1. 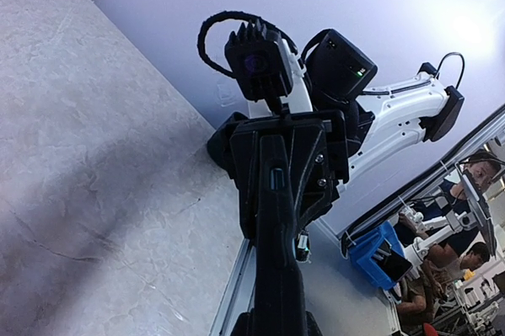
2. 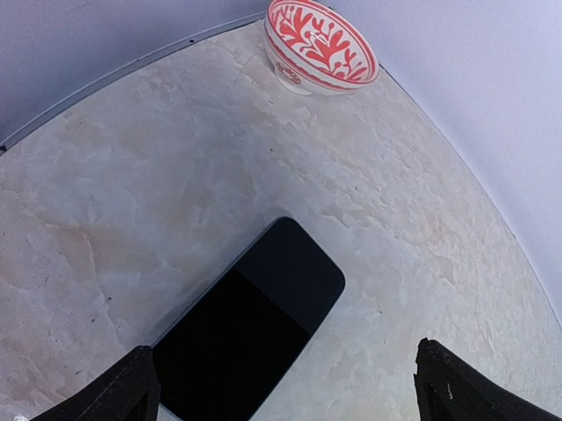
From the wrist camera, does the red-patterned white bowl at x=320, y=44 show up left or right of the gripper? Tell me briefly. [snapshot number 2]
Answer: Right, no doubt.
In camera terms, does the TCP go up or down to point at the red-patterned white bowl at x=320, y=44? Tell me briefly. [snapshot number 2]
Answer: Up, in the camera frame.
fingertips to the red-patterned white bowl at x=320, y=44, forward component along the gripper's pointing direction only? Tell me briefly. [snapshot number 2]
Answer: 268 millimeters in the pointing direction.
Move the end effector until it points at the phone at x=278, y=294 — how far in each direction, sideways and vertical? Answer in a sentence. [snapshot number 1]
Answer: Go 0 millimeters to the right and 35 millimeters up.
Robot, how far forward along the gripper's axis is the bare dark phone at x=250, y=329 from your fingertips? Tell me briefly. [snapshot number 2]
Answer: Estimated 63 millimeters.
